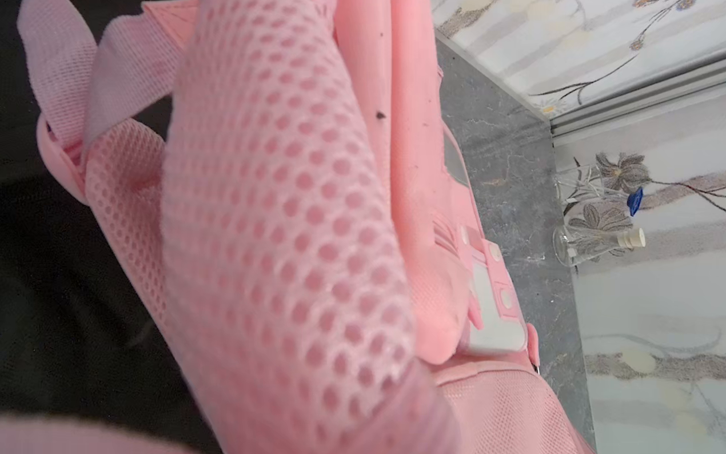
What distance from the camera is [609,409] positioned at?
0.703 m

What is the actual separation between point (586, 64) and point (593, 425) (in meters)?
0.560

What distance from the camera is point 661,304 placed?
2.157 ft

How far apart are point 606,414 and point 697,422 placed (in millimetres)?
122

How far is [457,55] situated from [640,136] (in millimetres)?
406

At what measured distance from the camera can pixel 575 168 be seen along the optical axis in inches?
29.91

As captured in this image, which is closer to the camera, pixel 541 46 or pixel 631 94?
pixel 541 46

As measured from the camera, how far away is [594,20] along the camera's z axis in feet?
1.762

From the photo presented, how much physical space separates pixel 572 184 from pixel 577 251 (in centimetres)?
12.5

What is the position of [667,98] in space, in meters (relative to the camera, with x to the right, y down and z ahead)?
(0.520, -0.209, 0.651)

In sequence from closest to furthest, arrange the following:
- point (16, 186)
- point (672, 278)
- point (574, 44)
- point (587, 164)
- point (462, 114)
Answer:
point (16, 186) < point (462, 114) < point (574, 44) < point (672, 278) < point (587, 164)

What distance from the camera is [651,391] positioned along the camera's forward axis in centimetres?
66.2

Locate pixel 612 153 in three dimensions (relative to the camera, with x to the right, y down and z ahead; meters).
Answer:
(0.464, -0.132, 0.718)

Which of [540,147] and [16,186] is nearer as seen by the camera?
[16,186]

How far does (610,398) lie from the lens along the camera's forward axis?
702 mm

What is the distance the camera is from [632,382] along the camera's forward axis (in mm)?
682

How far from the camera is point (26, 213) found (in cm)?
17.5

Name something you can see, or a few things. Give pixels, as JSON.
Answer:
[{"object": "pink mesh shoulder strap", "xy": [288, 207]}]
